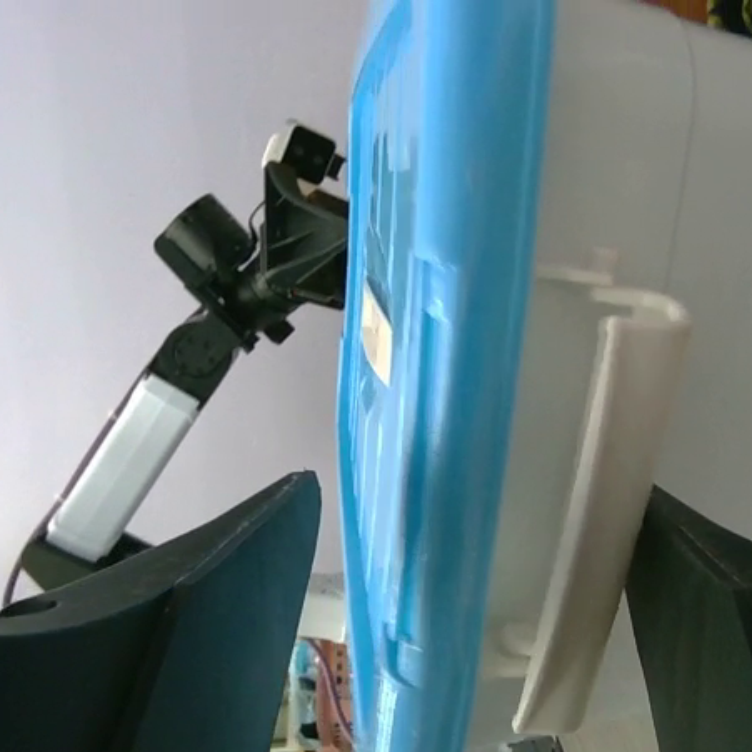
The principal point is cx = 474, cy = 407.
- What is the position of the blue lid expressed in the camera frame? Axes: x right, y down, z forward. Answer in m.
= [-0.004, -0.045, 0.100]
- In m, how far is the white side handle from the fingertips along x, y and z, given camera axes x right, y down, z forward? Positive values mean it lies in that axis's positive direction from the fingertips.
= [0.029, -0.028, -0.042]
